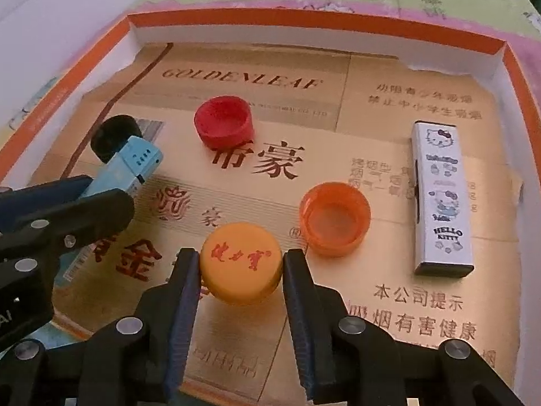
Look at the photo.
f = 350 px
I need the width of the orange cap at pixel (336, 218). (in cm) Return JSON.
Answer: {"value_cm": 2.9}
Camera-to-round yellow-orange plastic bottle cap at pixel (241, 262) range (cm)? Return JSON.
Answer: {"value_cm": 11.5}
